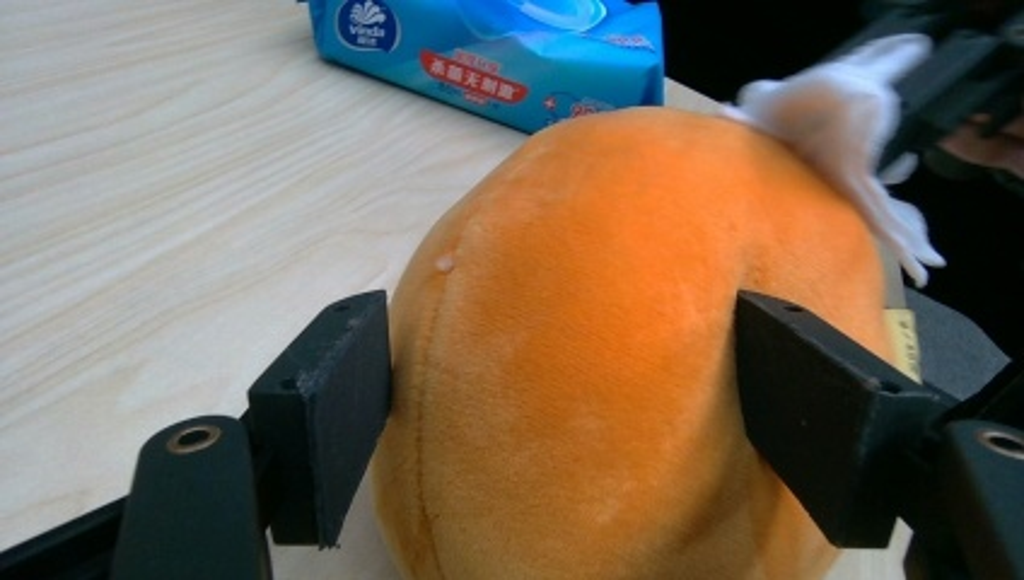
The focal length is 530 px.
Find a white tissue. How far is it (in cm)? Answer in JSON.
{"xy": [827, 109], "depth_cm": 10.9}
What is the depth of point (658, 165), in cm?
9.3
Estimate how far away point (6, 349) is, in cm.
14.8
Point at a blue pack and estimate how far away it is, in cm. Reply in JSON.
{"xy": [534, 64], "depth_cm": 27.4}
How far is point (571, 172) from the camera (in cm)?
9.5
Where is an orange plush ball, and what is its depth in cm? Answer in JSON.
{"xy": [571, 465], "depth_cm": 7.9}
